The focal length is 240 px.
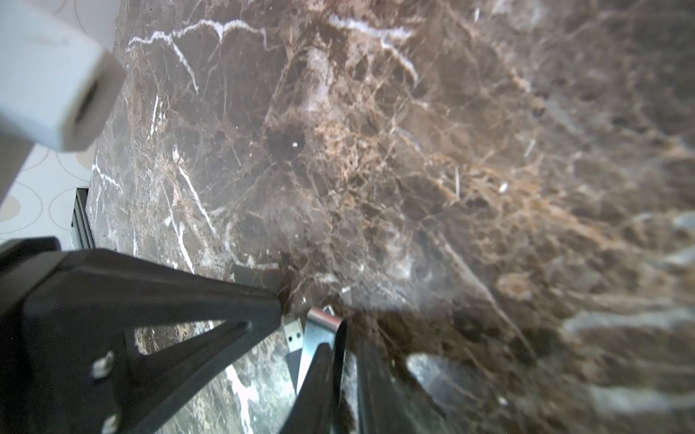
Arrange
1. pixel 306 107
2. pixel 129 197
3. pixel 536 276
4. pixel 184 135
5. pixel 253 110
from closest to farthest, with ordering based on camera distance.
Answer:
pixel 536 276 → pixel 306 107 → pixel 253 110 → pixel 184 135 → pixel 129 197

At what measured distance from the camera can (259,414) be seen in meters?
0.14

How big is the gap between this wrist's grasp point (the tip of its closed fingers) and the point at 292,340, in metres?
0.04

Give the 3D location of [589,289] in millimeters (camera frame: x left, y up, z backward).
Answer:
(-64, -18, -64)

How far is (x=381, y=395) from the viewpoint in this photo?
0.07m

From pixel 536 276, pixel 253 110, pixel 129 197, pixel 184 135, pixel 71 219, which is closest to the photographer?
pixel 536 276

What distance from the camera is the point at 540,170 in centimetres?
7.1

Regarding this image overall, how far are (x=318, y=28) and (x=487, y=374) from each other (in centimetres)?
15.4

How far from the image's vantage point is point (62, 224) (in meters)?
0.47

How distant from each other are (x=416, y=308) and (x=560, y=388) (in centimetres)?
4.2

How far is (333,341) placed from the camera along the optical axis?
100 mm

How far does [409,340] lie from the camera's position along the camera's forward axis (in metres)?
0.09

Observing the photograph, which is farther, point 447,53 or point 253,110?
point 253,110

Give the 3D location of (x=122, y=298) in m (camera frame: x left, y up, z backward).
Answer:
(0.074, -0.026, -0.080)

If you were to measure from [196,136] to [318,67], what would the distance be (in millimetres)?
128

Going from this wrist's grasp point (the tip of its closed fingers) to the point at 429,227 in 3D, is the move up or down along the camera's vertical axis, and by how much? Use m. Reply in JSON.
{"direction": "up", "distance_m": 0.047}

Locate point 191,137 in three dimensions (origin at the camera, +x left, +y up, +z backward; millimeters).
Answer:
(126, 59, -197)

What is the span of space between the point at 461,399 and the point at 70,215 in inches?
27.25

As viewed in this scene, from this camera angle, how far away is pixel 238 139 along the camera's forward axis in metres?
0.16

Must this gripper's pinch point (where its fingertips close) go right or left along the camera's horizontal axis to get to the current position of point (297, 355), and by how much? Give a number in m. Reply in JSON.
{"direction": "left", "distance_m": 0.025}

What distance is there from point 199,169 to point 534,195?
0.21 m

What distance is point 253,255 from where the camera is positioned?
14.5 centimetres

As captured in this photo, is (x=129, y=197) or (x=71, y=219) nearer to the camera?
(x=129, y=197)

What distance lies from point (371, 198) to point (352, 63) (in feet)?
0.19

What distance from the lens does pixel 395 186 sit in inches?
3.78

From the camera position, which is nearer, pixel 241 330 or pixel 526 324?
pixel 526 324

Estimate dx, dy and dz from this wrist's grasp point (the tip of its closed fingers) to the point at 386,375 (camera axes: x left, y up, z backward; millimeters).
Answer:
(-11, 6, 22)
